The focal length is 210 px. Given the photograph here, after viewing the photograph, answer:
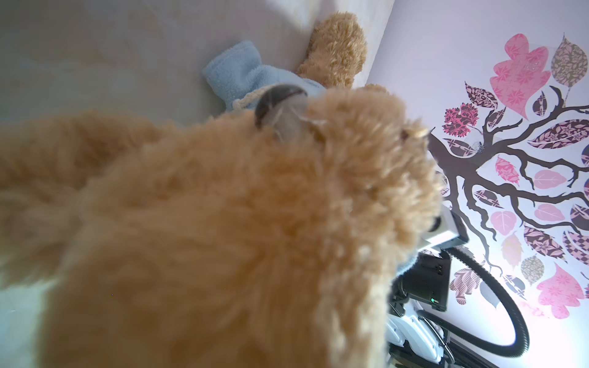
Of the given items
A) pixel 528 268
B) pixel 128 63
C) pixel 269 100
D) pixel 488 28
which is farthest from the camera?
pixel 528 268

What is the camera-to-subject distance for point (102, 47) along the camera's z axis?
0.271ft

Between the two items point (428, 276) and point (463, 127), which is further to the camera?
point (463, 127)

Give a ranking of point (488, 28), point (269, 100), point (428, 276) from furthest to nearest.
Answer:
point (488, 28) > point (428, 276) > point (269, 100)

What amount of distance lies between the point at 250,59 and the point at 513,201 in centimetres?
76.1

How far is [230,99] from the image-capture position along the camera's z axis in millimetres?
136

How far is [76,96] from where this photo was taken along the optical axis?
0.267ft

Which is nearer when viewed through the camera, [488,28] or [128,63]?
[128,63]

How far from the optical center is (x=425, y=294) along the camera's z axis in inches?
10.75

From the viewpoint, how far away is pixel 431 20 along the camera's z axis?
21.84 inches

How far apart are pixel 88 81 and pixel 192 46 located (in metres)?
0.051

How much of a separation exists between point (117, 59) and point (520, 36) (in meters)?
0.783

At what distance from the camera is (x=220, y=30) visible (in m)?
0.125

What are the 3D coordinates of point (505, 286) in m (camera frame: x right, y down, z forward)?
(0.617, 0.310, 0.608)

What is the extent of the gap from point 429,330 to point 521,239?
42.3 cm

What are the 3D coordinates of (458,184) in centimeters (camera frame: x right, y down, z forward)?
(47.2, 2.5, 60.2)

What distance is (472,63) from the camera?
1.766 feet

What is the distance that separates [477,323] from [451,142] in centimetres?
56.0

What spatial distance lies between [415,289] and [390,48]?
603mm

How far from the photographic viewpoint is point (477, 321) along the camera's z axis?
66.4 cm

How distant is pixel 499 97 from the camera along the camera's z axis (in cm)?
52.9

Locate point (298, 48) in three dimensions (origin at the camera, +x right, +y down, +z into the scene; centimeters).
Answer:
(0.0, -12.3, 21.3)

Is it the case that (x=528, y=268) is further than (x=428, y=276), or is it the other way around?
(x=528, y=268)
